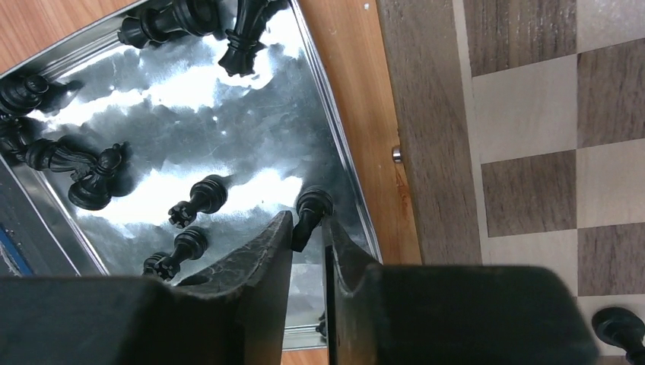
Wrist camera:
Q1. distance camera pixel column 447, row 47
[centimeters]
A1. Approximately 10.5 centimeters.

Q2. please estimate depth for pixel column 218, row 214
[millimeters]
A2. Estimated at 175 millimeters.

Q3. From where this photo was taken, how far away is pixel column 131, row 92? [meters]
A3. That's 0.160 meters.

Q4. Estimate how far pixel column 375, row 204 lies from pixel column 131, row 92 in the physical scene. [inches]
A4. Around 5.2 inches.

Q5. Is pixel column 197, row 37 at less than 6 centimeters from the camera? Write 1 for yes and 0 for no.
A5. 0

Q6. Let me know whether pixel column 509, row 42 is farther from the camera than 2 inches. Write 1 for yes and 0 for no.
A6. 1

